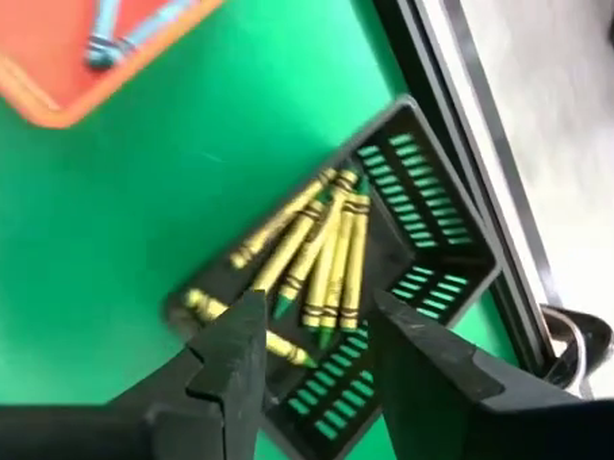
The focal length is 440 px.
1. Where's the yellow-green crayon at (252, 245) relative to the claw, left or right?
Left.
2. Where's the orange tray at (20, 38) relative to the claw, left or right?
Left.
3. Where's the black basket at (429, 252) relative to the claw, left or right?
Right.
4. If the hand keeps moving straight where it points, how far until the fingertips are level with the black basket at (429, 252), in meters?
Approx. 0.154 meters.
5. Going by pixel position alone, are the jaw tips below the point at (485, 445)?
No.
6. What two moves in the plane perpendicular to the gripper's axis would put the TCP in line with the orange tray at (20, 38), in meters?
Left 0.124 meters, up 0.071 meters.
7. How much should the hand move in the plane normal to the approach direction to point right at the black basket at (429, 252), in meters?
Right 0.077 meters, down 0.045 meters.
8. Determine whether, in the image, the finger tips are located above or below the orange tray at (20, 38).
Below.
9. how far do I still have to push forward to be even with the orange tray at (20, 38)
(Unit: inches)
Approx. 4.3 inches.
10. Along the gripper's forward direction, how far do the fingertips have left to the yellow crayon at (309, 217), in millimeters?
Approx. 134 millimeters.
